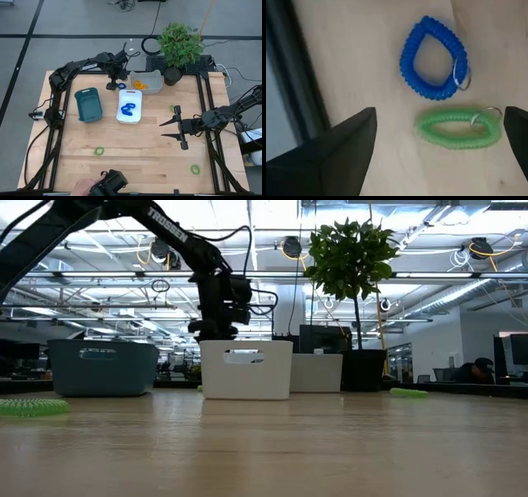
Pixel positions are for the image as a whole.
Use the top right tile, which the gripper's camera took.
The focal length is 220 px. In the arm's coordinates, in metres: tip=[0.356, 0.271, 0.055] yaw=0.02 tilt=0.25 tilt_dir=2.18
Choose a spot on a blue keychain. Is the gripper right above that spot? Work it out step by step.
Blue keychain: at (432, 68)
Going straight down, the gripper lands at: (441, 94)
Offset right in the picture ≈ -0.007 m
Offset up in the picture ≈ 0.017 m
Picture right, in the arm's axes = (cos(yaw), sin(yaw)) = (cos(0.02), sin(0.02)) = (1.000, 0.020)
Picture up, in the arm's axes = (-sin(yaw), cos(yaw)) = (-0.020, 1.000)
Move = offset right × picture right + offset up × picture up = -0.007 × (1.000, 0.020) + 0.017 × (-0.020, 1.000) = (-0.007, 0.017) m
New position = tip + move = (0.356, 0.271) + (-0.007, 0.017) = (0.349, 0.288) m
Distance to move = √((-0.007)² + 0.017²) = 0.018 m
Lined up (within 0.02 m)? 0.018 < 0.02, so yes
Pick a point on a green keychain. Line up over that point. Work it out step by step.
Green keychain: at (458, 129)
Going straight down, the gripper lands at: (441, 94)
Offset right in the picture ≈ 0.012 m
Offset up in the picture ≈ -0.026 m
Picture right, in the arm's axes = (cos(yaw), sin(yaw)) = (cos(0.02), sin(0.02)) = (1.000, 0.020)
Picture up, in the arm's axes = (-sin(yaw), cos(yaw)) = (-0.020, 1.000)
Move = offset right × picture right + offset up × picture up = 0.012 × (1.000, 0.020) + (-0.026) × (-0.020, 1.000) = (0.013, -0.026) m
New position = tip + move = (0.356, 0.271) + (0.013, -0.026) = (0.369, 0.245) m
Distance to move = √(0.013² + (-0.026)²) = 0.029 m
Lined up to begin with (within 0.02 m)? 0.029 ≥ 0.02, so no
